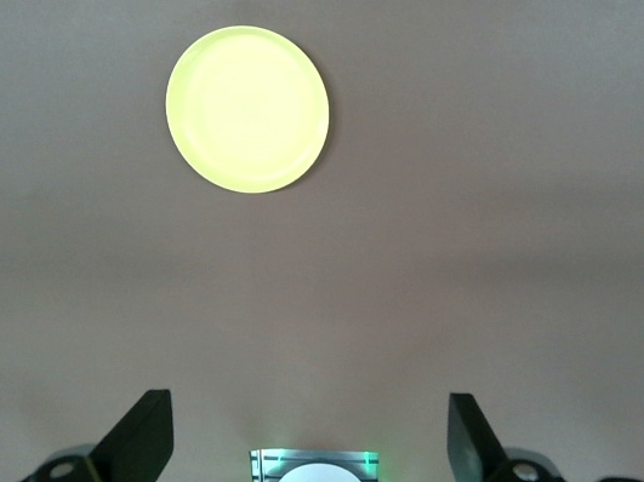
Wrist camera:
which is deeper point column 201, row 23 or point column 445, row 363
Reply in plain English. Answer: Depth comparison of point column 201, row 23 and point column 445, row 363: the farther is point column 445, row 363.
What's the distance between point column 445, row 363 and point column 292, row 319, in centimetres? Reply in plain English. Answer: From point column 445, row 363 to point column 292, row 319 it is 22.2 cm.
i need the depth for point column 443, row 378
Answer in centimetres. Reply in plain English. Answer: The scene depth at point column 443, row 378 is 65.6 cm.
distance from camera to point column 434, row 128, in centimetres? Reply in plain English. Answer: The camera's distance to point column 434, row 128 comes out to 54.1 cm.
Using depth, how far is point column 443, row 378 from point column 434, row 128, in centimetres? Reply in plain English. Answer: Between point column 443, row 378 and point column 434, row 128, the distance is 34.8 cm.
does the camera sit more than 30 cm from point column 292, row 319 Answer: Yes.
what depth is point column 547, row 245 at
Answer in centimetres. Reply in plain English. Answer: From the lens, point column 547, row 245 is about 57.9 cm away.
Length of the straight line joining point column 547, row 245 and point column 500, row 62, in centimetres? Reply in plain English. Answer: The distance separating point column 547, row 245 and point column 500, row 62 is roughly 23.3 cm.
